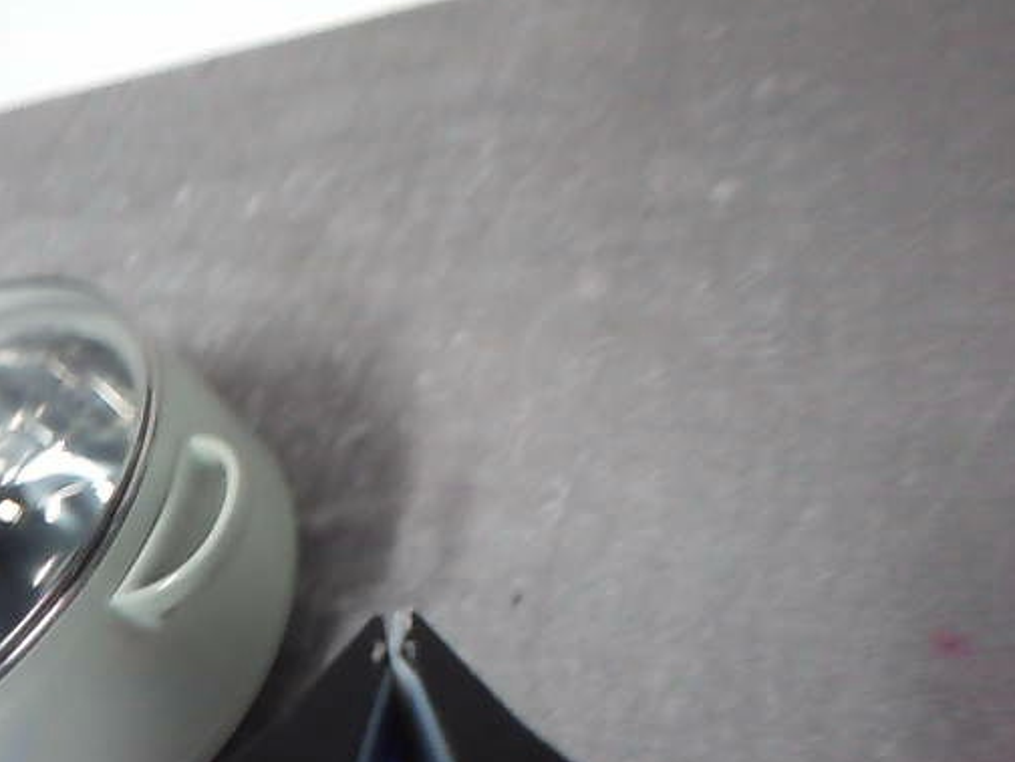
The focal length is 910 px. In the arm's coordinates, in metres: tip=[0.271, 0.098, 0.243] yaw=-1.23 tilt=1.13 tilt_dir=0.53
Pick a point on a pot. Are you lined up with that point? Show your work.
Pot: at (21, 537)
Going straight down, the gripper lands: below the image
Offset right in the image ≈ -0.282 m
Offset up in the image ≈ 0.220 m
Image right, in the arm's axes = (cos(yaw), sin(yaw)) = (cos(-1.23), sin(-1.23)) = (0.334, -0.942)
Image up, in the arm's axes = (-sin(yaw), cos(yaw)) = (0.942, 0.334)
Move = offset right · image right + offset up · image up = -0.282 · (0.334, -0.942) + 0.220 · (0.942, 0.334) = (0.113, 0.339) m
Target = tip + move = (0.271, 0.098) + (0.113, 0.339) = (0.384, 0.437) m
Distance to move = √(0.113² + 0.339²) = 0.357 m
Lined up (within 0.02 m)? 0.357 ≥ 0.02, so no
